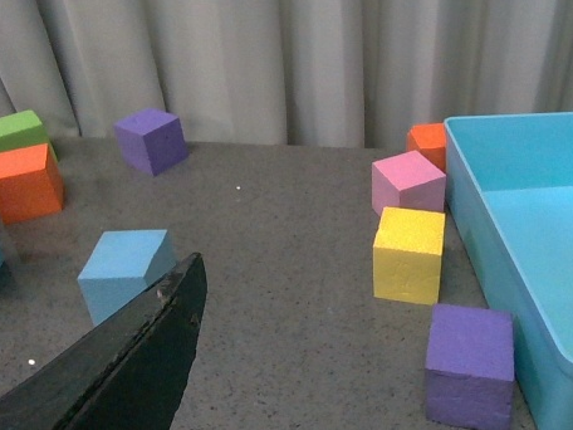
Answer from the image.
I need to know whether the resting block at (128, 260) is less than 520 millimeters from the hand's fingertips. Reply YES or NO. Answer: YES.
